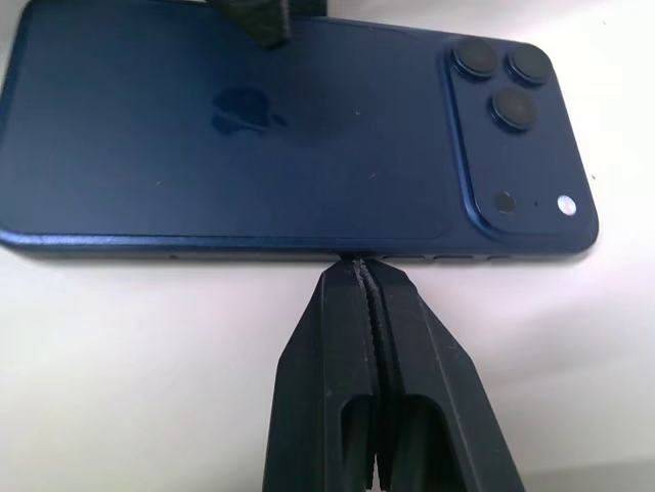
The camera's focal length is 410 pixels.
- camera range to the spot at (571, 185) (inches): 4.4
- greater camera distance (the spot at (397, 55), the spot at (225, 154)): spot at (397, 55)
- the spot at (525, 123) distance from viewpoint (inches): 4.5
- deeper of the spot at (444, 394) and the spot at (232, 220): spot at (232, 220)
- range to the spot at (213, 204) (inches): 3.6
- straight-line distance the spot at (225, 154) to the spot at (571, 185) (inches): 3.7
